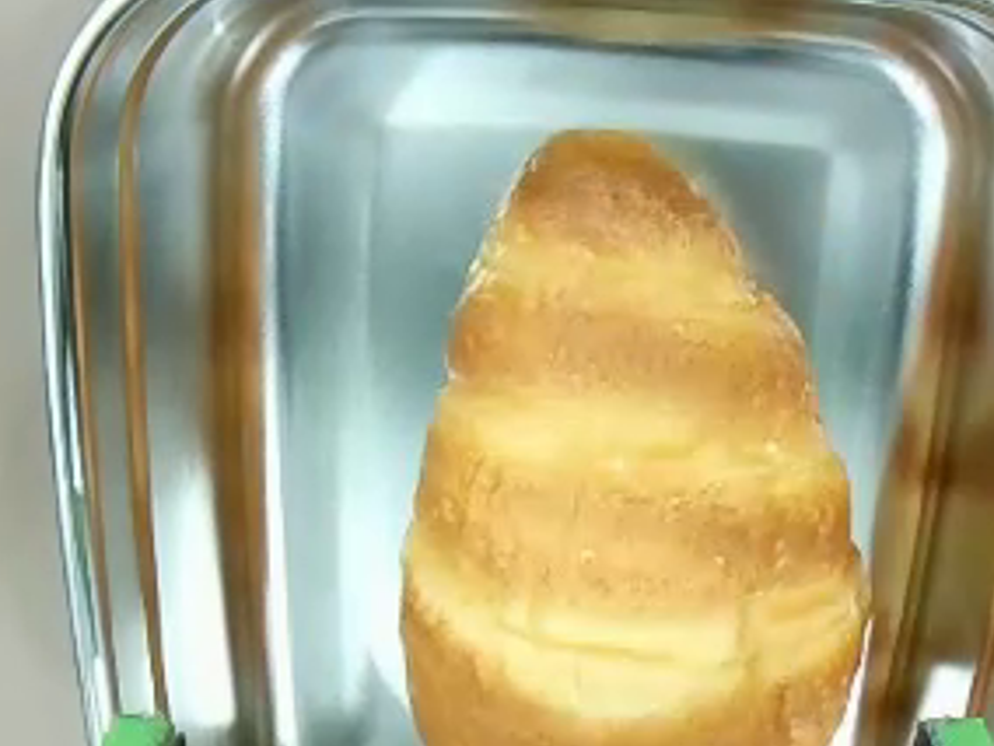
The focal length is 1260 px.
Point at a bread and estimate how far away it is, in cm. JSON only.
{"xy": [635, 586], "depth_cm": 15.8}
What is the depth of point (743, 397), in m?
0.161
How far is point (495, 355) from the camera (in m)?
0.164
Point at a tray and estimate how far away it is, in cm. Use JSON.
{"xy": [302, 106], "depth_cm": 18.5}
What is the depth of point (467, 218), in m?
0.190
